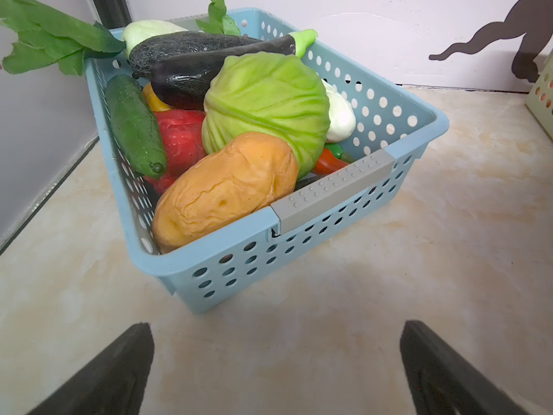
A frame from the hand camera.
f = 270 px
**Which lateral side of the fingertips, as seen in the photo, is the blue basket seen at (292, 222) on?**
right

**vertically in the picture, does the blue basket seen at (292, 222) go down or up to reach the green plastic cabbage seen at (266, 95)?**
up

